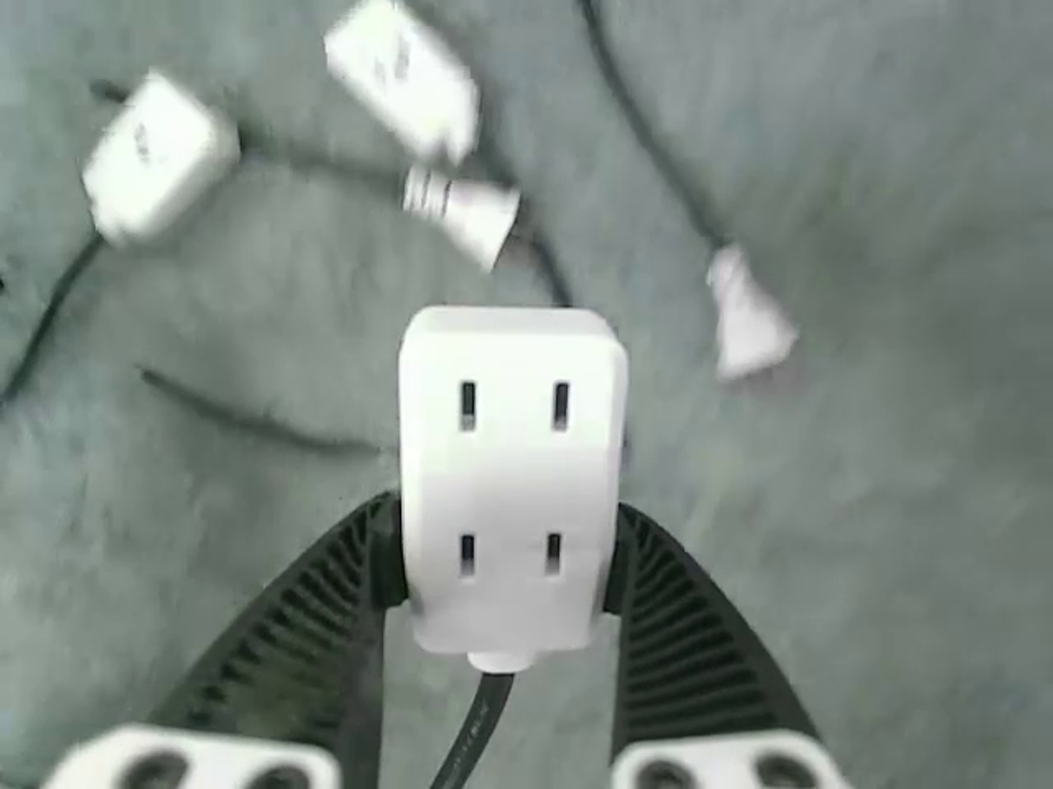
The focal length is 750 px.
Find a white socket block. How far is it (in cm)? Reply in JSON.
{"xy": [510, 393], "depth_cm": 10.5}
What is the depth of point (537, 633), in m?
0.121
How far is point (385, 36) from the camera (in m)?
0.244
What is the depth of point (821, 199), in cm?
25.6
